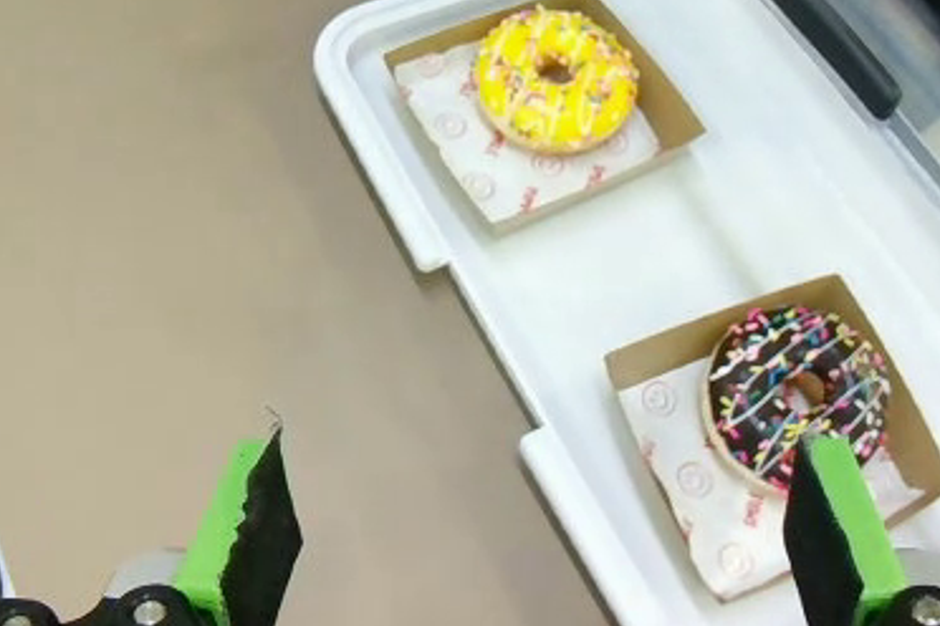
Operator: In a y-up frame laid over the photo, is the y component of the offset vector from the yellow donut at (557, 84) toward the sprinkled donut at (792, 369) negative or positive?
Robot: Negative
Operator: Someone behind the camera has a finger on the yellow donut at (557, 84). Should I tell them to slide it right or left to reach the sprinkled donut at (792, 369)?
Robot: Right
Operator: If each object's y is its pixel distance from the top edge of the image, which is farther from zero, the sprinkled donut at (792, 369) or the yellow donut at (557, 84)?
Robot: The sprinkled donut
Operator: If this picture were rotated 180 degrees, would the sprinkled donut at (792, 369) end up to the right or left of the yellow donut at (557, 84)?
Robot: Left
